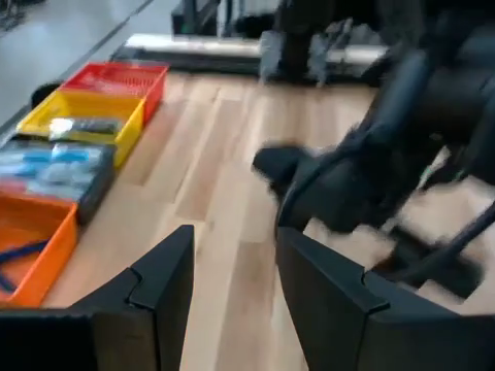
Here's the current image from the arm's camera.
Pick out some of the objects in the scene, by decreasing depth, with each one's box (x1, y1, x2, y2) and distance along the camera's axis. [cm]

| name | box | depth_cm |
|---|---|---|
| red plastic basket | [62, 63, 168, 125] | 60.0 |
| yellow plastic basket | [16, 91, 144, 168] | 53.1 |
| clear plastic bag | [50, 117, 124, 140] | 44.4 |
| black plastic bin | [1, 135, 114, 226] | 41.0 |
| blue plastic part | [53, 150, 90, 163] | 40.2 |
| blue plastic part | [23, 150, 53, 163] | 38.9 |
| blue plastic part | [13, 164, 45, 179] | 38.7 |

